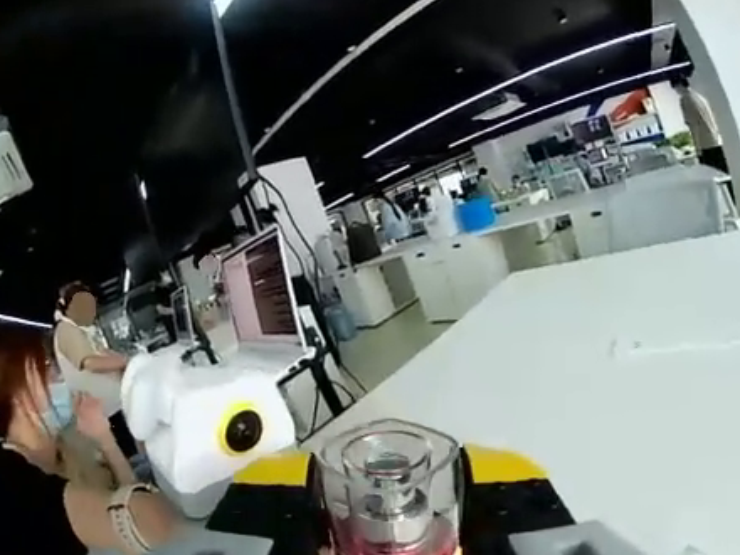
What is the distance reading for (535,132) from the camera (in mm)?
4645

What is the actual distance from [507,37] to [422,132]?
219.6cm

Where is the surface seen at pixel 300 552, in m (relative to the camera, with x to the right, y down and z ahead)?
(-0.016, 0.059, 0.058)

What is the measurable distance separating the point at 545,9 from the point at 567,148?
241.4cm

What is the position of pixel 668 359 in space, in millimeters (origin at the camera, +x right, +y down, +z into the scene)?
(415, 111, 354)

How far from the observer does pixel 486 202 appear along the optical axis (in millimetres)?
2891

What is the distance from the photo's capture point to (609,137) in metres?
3.862

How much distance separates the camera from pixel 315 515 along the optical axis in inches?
2.88

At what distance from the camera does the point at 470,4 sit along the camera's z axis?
2.333 metres

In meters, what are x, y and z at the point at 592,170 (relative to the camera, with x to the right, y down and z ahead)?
(3.111, -1.553, 4.126)

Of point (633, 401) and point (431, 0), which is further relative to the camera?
point (431, 0)

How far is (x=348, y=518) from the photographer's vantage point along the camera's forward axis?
81 millimetres

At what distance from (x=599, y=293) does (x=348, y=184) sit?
496.6cm

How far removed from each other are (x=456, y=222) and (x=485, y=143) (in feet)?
8.857

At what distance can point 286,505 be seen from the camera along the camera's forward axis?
0.071 metres

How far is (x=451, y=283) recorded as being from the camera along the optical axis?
3.041 meters

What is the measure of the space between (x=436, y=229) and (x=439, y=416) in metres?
2.755

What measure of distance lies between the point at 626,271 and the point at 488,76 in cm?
418.6

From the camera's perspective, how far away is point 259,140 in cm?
419.8

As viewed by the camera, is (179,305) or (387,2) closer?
(179,305)

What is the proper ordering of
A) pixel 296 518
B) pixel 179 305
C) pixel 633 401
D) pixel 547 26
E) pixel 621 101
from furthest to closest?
pixel 621 101, pixel 547 26, pixel 179 305, pixel 633 401, pixel 296 518

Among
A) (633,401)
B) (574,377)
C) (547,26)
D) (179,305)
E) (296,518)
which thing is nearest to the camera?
(296,518)

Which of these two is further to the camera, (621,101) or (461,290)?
(621,101)
